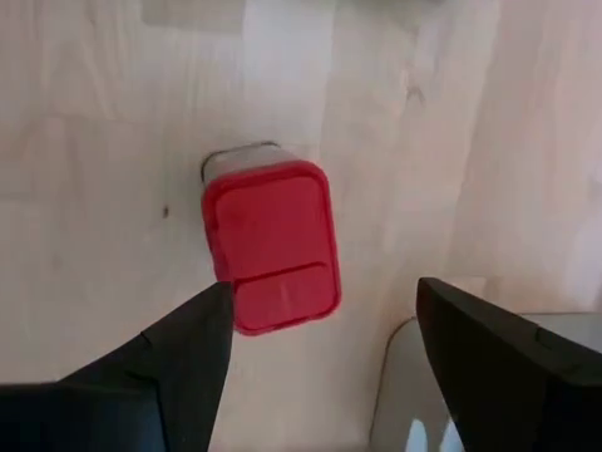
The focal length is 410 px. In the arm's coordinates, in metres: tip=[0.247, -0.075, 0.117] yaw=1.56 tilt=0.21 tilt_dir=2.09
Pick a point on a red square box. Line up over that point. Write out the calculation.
Red square box: pixel (270, 245)
Where the gripper would land: (290, 248)
Gap right in the picture ≈ -0.007 m
Gap up in the picture ≈ 0.002 m
Picture right, in the arm's axes = (cos(yaw), sin(yaw)) = (cos(1.56), sin(1.56)) = (0.011, 1.000)
Picture up, in the arm's axes = (-sin(yaw), cos(yaw)) = (-1.000, 0.011)
Move = gap right × picture right + gap up × picture up = -0.007 × (0.011, 1.000) + 0.002 × (-1.000, 0.011) = (-0.002, -0.007) m
New position = tip + move = (0.247, -0.075) + (-0.002, -0.007) = (0.245, -0.082) m
Length of the move = √((-0.002)² + (-0.007)²) = 0.007 m
Lined up before the move (within 0.02 m)? 0.007 < 0.02, so yes
